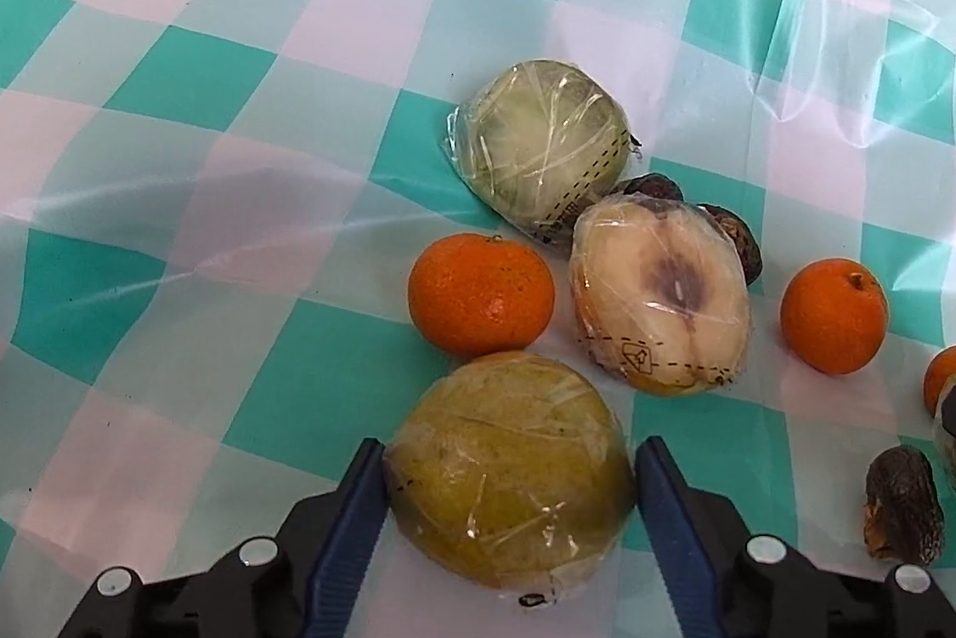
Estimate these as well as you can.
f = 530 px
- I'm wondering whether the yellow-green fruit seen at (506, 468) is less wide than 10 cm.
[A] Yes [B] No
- A
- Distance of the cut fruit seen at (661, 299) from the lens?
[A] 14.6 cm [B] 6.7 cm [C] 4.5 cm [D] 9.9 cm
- A
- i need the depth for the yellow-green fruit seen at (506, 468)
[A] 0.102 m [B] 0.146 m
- A
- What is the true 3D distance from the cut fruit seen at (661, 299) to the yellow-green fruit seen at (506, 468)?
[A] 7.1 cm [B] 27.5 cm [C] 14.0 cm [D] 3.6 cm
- A
